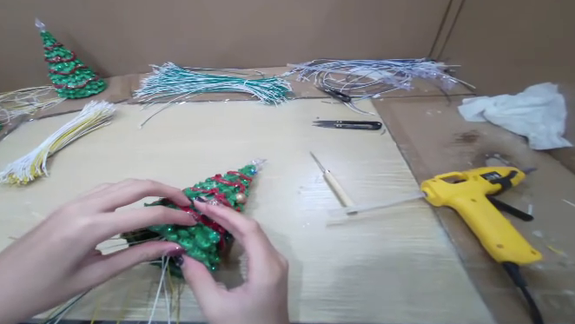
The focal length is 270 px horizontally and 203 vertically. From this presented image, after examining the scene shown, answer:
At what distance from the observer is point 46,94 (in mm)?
526

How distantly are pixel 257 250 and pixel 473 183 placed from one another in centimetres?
24.6

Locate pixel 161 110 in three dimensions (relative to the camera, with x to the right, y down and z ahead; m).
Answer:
(-0.241, -0.131, 0.485)

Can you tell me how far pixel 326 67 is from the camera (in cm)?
58.4

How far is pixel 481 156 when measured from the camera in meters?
0.39

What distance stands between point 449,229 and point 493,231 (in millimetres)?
35

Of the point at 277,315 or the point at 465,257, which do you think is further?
the point at 465,257

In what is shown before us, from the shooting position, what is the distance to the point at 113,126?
45.3cm

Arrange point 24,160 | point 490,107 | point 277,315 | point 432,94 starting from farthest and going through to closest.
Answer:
point 432,94
point 490,107
point 24,160
point 277,315

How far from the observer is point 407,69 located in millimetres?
566

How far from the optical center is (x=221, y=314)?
201 mm

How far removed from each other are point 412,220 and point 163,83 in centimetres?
54.1

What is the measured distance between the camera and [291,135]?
426mm

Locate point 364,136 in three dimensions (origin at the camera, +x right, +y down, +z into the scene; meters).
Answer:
(0.115, -0.054, 0.425)

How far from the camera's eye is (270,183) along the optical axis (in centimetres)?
35.6

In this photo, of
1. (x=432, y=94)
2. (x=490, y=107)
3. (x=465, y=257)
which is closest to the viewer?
(x=465, y=257)

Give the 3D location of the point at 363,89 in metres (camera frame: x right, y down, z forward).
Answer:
(0.145, -0.186, 0.520)

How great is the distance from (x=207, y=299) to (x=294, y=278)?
10.0cm

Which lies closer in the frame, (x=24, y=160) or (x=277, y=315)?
(x=277, y=315)

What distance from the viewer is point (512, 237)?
0.928 ft

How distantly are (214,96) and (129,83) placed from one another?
0.788ft

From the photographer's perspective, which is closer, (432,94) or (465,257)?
(465,257)

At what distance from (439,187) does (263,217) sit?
191 mm
